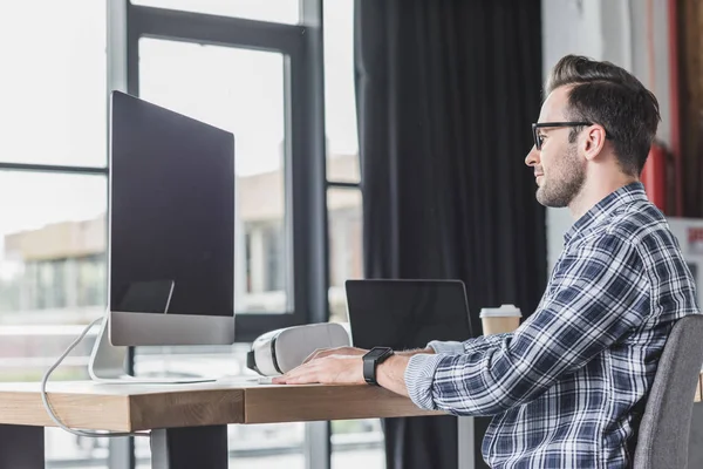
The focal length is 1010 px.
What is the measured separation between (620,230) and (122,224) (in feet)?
2.82

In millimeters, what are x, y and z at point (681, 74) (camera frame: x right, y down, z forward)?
(1238, -600, 3773)

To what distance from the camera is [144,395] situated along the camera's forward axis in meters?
1.36

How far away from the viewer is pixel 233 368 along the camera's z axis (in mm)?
3398

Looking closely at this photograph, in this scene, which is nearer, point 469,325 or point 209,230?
point 209,230

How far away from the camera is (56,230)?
3.21 meters

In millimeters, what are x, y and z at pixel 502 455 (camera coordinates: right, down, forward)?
(252, 369, 1681)

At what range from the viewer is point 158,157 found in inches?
76.2

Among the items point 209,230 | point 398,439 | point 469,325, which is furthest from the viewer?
point 398,439

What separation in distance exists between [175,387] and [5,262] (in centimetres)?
177

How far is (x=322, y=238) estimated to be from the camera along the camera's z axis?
3.49 metres

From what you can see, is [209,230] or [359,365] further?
[209,230]

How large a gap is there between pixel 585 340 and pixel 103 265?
211cm

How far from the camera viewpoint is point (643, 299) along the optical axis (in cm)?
152

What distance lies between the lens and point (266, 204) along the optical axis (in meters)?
3.58

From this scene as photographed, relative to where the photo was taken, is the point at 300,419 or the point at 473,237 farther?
the point at 473,237

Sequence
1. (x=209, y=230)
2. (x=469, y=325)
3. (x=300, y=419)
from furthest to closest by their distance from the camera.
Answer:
(x=469, y=325), (x=209, y=230), (x=300, y=419)

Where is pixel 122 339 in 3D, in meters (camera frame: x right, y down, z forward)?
(-0.41, 0.19, 1.79)

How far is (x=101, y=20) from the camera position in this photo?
3.31 meters

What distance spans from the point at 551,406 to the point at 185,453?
58cm

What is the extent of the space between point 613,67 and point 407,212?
1706 mm

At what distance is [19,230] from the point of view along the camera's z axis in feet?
10.3

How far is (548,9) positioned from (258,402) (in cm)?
280
